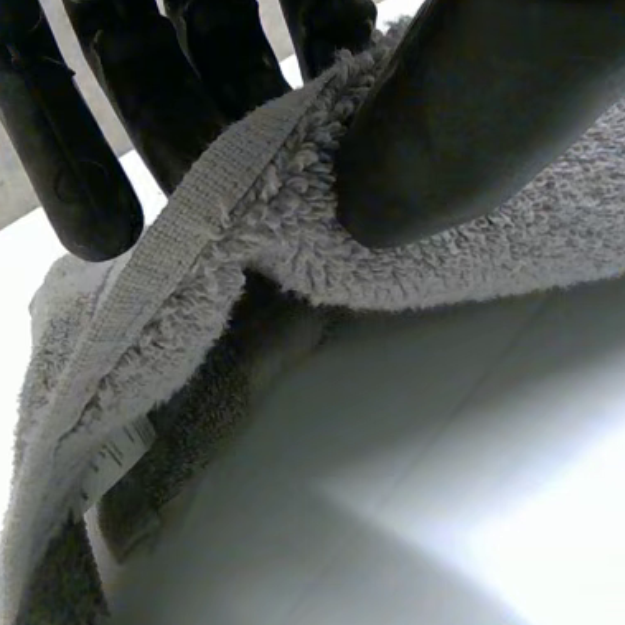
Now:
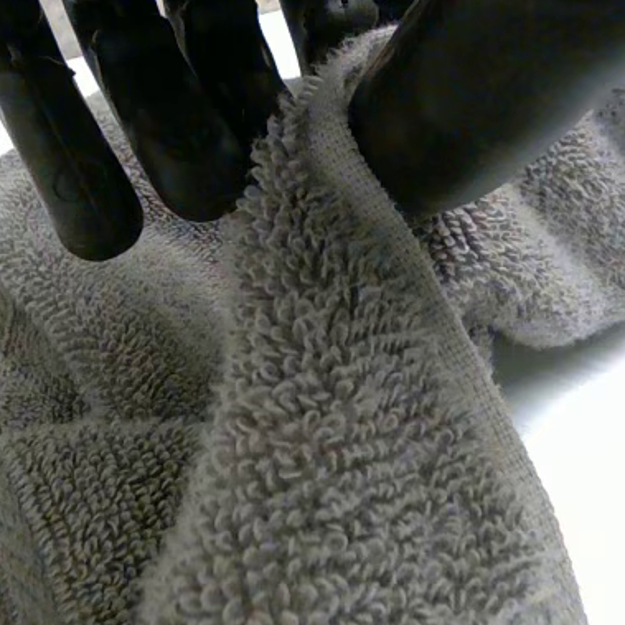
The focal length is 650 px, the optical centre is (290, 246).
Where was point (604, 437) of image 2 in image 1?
out of view
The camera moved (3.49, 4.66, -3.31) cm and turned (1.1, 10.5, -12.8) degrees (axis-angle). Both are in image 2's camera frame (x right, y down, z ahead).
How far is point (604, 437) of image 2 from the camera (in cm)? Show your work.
Same point in image 1: out of view, so can't triangulate
Depth: about 20.7 cm
